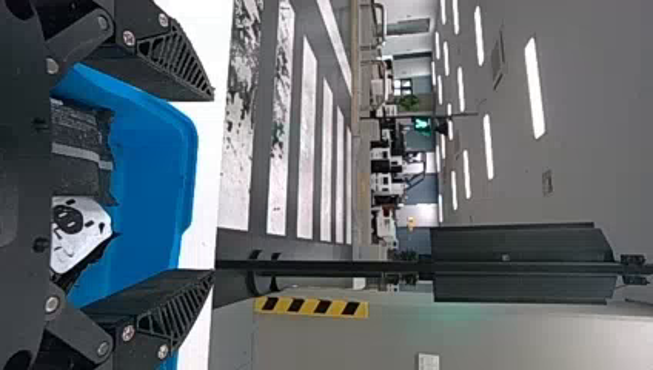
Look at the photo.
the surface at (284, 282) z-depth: 285.8 centimetres.
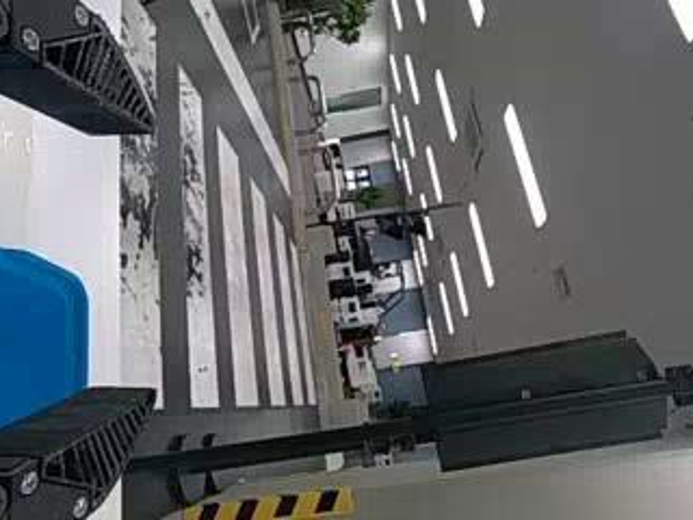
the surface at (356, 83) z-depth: 777.8 centimetres.
